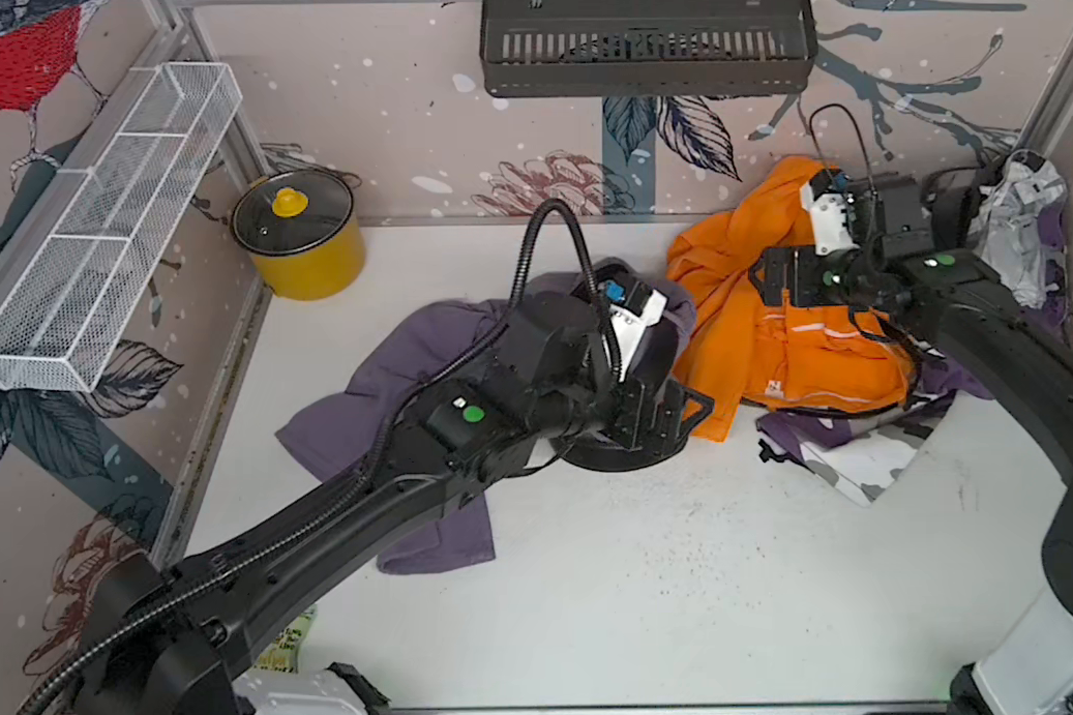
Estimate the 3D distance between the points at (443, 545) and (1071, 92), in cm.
103.7
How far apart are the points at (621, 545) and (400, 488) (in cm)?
45.1
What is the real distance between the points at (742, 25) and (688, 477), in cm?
57.8
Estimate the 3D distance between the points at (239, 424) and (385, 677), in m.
0.392
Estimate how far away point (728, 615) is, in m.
0.841
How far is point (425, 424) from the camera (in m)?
0.547
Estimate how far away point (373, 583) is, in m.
0.860
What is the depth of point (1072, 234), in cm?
106.8
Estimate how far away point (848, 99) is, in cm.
111.7
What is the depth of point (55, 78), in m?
0.803
